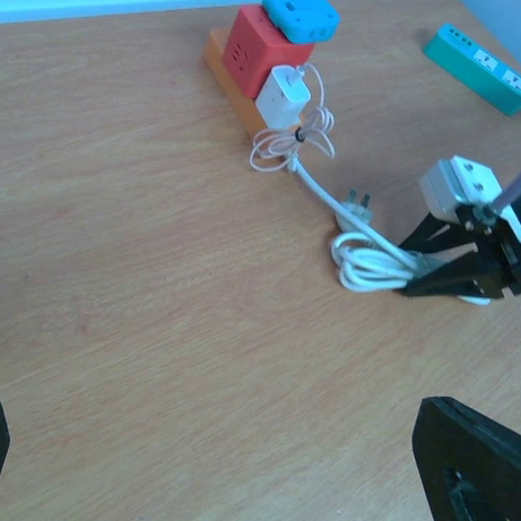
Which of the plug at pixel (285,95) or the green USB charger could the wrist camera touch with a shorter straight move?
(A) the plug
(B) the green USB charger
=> A
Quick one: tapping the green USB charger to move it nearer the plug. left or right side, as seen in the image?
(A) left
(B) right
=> B
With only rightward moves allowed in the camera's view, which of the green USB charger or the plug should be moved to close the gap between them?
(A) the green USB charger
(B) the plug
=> B
